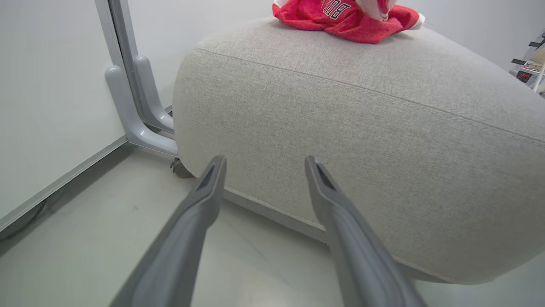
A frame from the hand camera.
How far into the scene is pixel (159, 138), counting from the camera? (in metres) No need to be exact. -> 0.52m
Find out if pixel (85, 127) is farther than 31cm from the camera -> yep
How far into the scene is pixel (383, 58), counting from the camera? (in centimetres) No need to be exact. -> 25cm
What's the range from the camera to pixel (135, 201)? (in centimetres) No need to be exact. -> 46cm
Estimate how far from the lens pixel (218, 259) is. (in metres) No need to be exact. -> 0.38m
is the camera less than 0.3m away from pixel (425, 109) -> yep
